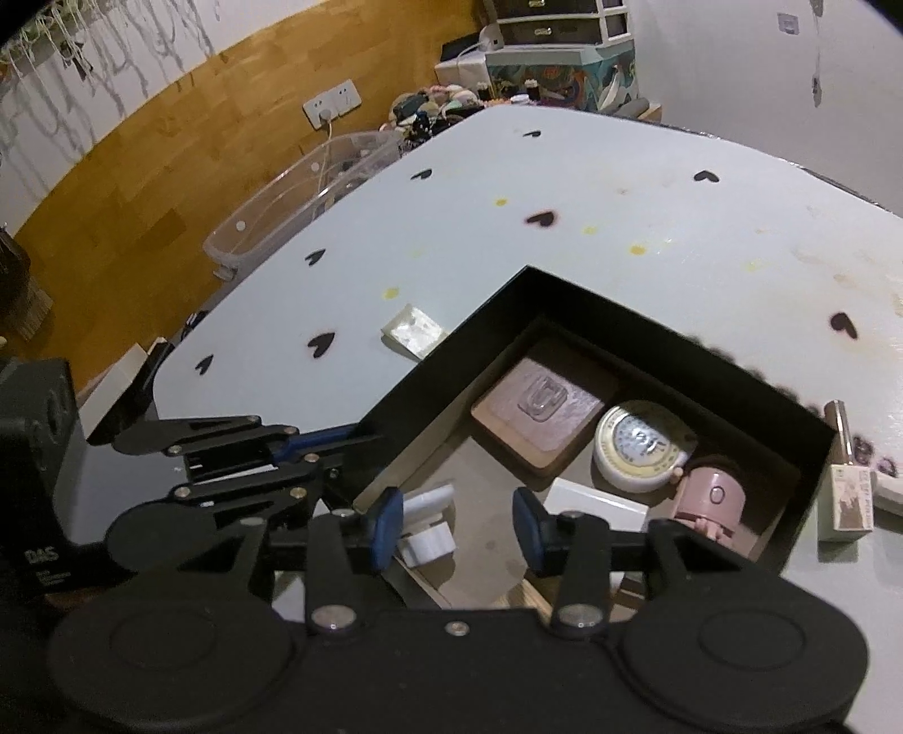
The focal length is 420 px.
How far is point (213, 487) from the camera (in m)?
0.148
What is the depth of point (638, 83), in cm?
92.9
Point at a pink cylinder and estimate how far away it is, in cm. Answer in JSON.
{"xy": [709, 497], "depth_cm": 17.9}
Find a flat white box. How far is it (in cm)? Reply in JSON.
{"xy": [599, 500], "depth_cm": 19.0}
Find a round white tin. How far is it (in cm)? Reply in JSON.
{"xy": [641, 446], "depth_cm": 20.9}
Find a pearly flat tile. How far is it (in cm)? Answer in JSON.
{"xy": [412, 333], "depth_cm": 32.6}
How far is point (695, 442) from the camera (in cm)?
20.2
